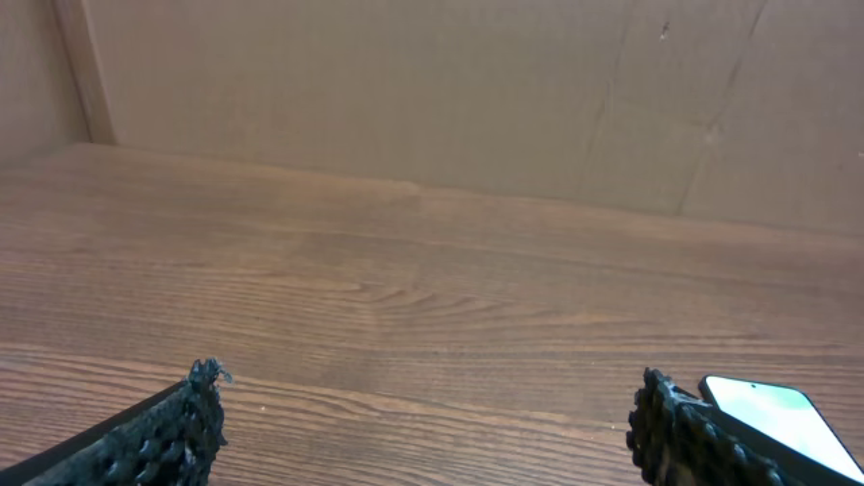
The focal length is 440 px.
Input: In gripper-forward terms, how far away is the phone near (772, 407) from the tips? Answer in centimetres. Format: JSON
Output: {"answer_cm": 16.0}
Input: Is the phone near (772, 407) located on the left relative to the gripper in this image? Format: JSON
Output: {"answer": false}
